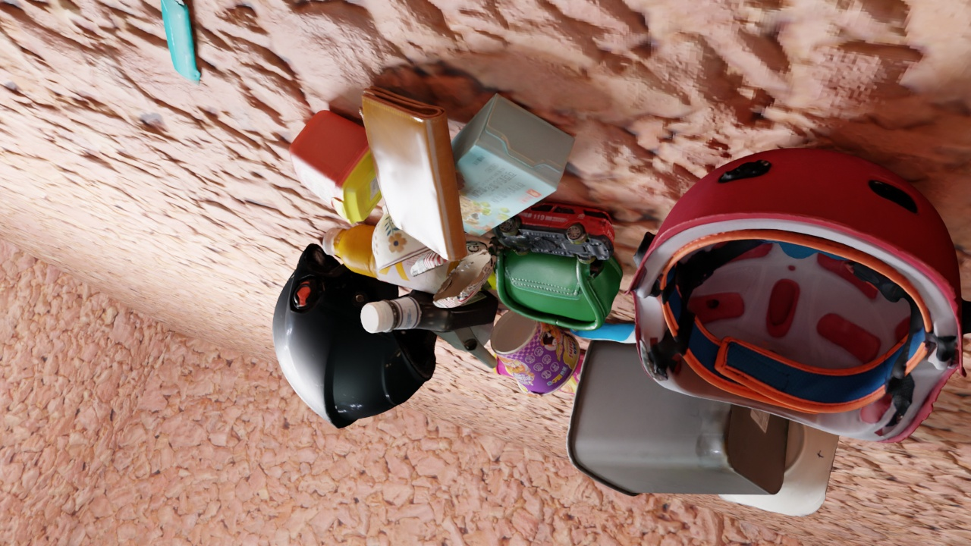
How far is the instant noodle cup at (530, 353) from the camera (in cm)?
100.7
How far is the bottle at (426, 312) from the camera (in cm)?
87.6
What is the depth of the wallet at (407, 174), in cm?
58.6
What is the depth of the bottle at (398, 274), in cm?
88.4
